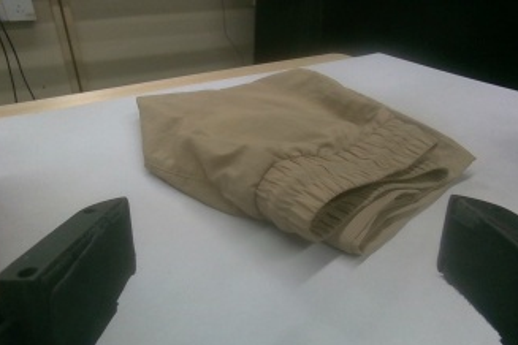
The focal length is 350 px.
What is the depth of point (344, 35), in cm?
144.8
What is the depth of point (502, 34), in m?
0.877
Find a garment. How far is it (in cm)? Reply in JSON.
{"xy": [285, 149], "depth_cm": 24.7}
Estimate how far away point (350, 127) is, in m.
0.321
